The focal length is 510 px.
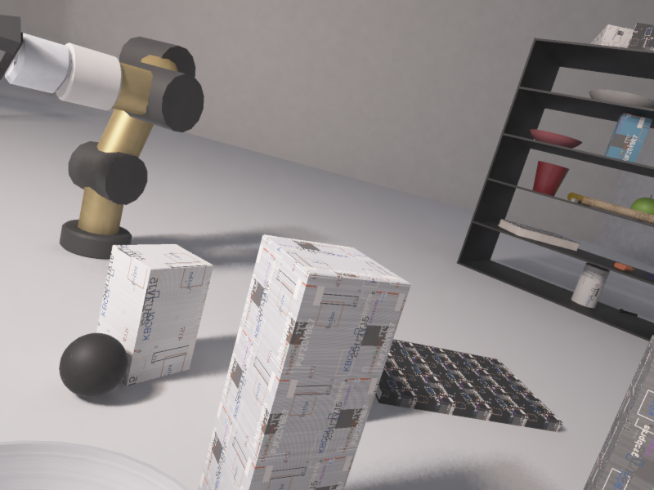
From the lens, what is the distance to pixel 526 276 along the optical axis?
168.6 cm

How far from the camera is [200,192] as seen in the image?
5.166 ft

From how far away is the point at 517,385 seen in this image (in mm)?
722

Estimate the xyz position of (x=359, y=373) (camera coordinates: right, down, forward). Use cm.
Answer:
(1.9, 7.7, 30.1)

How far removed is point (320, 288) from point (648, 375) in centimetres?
22.0

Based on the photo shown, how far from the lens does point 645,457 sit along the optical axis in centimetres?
32.1

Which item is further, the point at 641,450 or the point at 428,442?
the point at 428,442

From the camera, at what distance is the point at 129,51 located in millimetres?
792

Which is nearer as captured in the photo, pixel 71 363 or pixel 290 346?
pixel 290 346

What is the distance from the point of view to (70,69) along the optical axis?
1.987 ft

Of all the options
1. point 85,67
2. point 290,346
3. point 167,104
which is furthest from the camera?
point 167,104

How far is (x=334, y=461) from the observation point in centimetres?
31.6

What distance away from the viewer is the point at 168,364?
522 mm

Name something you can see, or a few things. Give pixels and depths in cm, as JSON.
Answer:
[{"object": "ball", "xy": [93, 365], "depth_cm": 43.3}, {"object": "book", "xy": [459, 387], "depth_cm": 66.3}, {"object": "box", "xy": [154, 307], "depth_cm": 48.1}]

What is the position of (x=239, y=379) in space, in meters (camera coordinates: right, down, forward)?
(-0.055, 0.085, 0.319)

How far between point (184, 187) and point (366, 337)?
4.549 ft

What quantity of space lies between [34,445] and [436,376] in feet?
1.60

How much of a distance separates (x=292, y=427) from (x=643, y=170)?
4.684 ft
